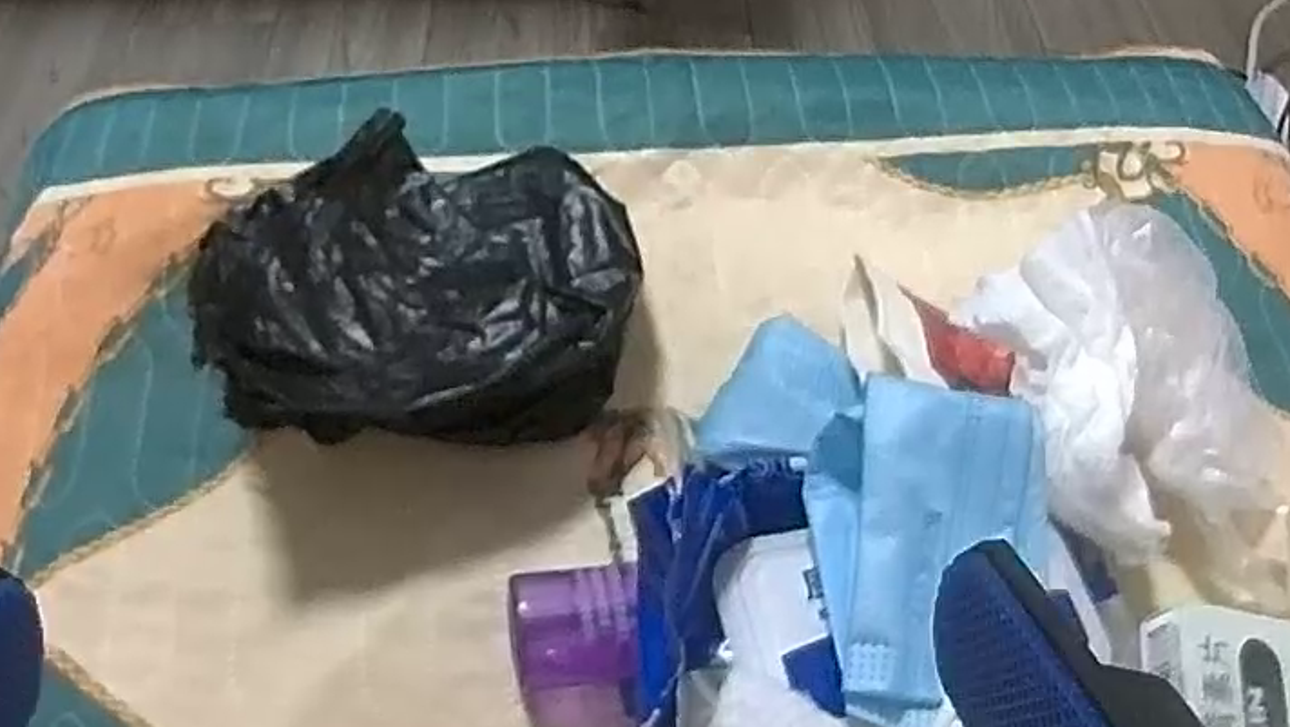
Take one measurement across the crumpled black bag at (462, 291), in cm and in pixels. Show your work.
True span ~ 14.1 cm
Edge pixels: (191, 255), (642, 315)
Apparent span = sqrt((642 - 191)**2 + (315 - 255)**2) = 455 px
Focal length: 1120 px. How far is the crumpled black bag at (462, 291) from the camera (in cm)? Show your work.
Distance = focal length * true span / apparent span = 1120 * 14.1 / 455 = 34.7 cm
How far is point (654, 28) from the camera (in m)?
0.817
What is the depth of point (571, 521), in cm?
32.5
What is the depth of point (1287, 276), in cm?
35.3
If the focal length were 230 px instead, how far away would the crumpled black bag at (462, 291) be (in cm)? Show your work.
Distance = focal length * true span / apparent span = 230 * 14.1 / 455 = 7.1 cm
